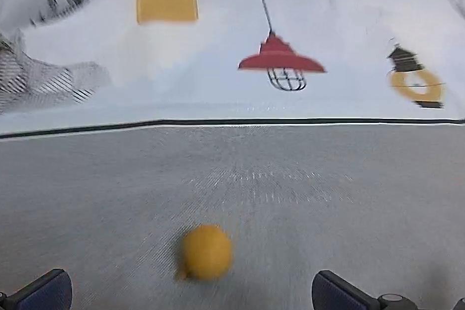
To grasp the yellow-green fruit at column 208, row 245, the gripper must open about 3 cm.
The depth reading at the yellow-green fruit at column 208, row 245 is 19 cm.
